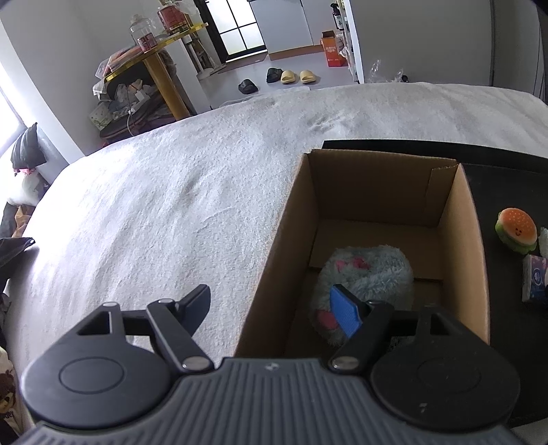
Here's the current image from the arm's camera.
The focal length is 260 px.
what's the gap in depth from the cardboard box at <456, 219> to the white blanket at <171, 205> 25.2 cm
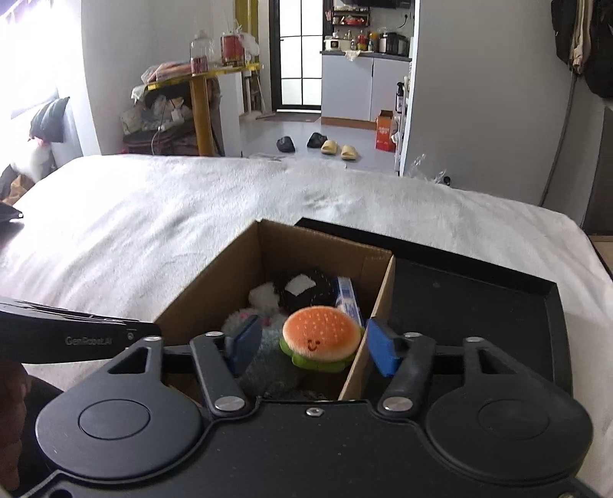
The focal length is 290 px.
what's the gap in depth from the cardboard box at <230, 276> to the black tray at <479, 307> 4.6 cm
